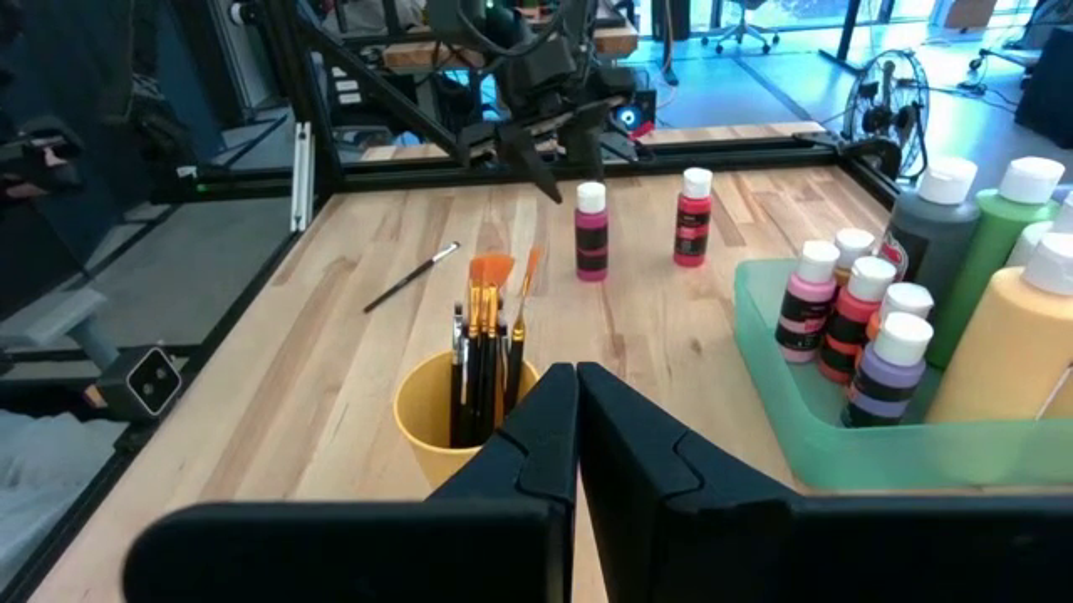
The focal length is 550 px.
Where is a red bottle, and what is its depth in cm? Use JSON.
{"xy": [694, 200], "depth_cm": 53.1}
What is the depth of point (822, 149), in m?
0.752
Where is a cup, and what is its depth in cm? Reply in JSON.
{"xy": [423, 396], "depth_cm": 32.2}
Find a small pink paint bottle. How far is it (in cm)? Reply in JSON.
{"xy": [590, 216], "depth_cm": 52.7}
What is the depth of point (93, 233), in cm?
242.7
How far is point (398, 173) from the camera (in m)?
0.802
